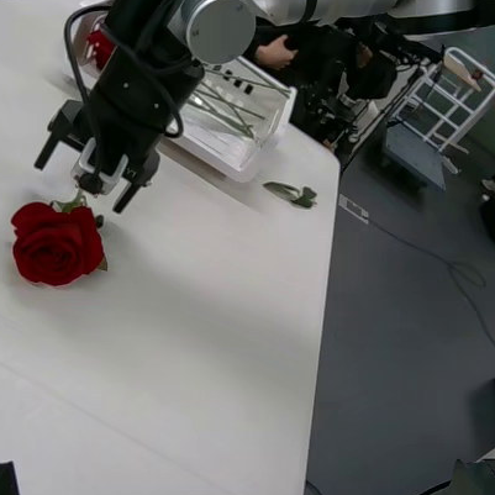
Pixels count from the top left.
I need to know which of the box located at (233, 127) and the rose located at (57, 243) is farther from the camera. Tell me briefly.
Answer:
Farther: the box
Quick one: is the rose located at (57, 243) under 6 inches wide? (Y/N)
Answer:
Y
